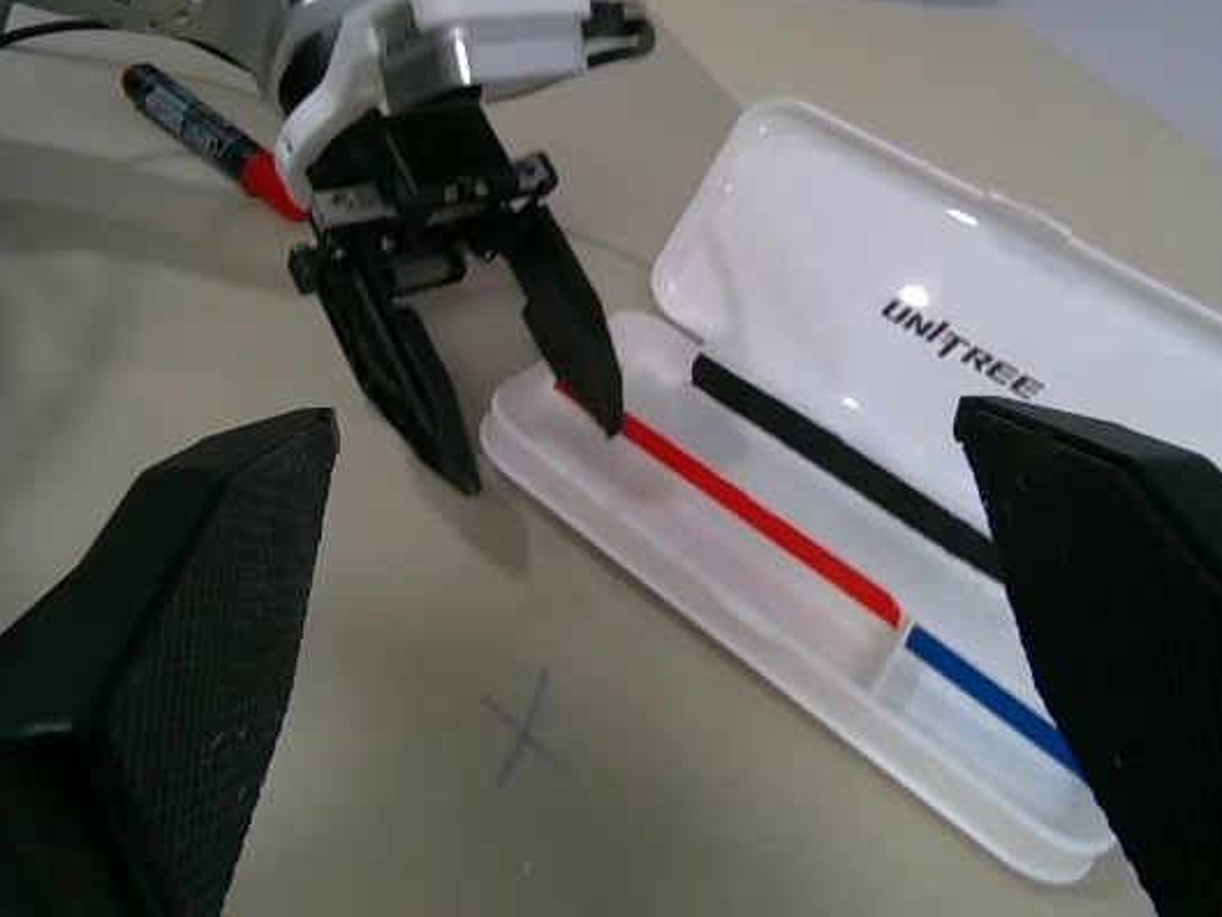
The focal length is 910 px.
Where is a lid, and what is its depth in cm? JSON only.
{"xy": [875, 290], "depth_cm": 30.8}
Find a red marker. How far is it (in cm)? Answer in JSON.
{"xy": [156, 93], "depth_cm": 38.8}
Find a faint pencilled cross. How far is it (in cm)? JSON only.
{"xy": [526, 742], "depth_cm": 22.0}
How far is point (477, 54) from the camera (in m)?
0.191
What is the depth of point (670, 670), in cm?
24.3
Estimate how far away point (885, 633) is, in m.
0.265
